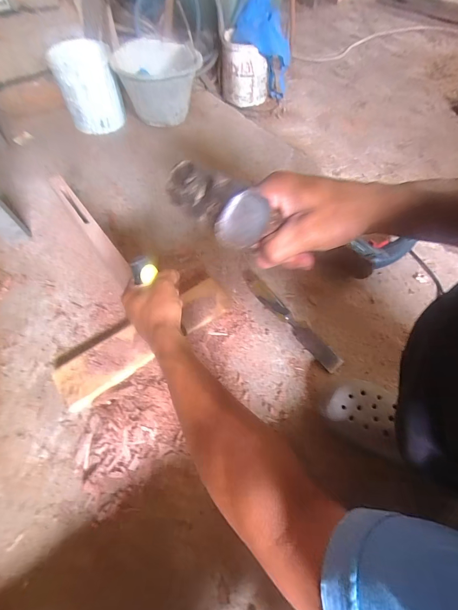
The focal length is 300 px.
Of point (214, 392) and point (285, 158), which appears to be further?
point (285, 158)

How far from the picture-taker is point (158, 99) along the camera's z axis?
0.939 metres

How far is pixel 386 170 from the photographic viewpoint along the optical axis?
987 millimetres

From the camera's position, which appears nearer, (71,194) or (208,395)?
(208,395)

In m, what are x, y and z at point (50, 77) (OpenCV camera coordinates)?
(-0.600, -0.763, 1.015)

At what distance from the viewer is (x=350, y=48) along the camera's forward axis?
4.810 ft

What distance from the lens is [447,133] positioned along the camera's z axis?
1092 millimetres

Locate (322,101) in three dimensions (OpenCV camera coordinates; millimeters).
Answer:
(373, -807, 1203)

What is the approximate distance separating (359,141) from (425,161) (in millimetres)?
227

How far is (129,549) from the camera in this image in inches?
17.67

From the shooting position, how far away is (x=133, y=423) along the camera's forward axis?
52.6cm

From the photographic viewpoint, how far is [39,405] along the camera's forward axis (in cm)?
56.1

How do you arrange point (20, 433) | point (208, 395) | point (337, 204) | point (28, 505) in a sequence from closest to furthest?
1. point (337, 204)
2. point (208, 395)
3. point (28, 505)
4. point (20, 433)

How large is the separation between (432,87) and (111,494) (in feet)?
5.942

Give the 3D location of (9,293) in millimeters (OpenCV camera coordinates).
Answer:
(-496, -26, 684)

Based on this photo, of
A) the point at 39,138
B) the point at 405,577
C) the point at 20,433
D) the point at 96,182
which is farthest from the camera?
the point at 39,138

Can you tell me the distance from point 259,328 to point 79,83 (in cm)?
89.4

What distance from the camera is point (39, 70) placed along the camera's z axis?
98.2 centimetres

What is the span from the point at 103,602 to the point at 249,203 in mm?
563

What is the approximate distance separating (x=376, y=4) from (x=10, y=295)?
248.8 cm

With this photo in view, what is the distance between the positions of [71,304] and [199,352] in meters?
0.312

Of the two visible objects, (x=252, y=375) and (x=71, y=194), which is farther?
(x=71, y=194)

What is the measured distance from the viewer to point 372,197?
23.9 cm
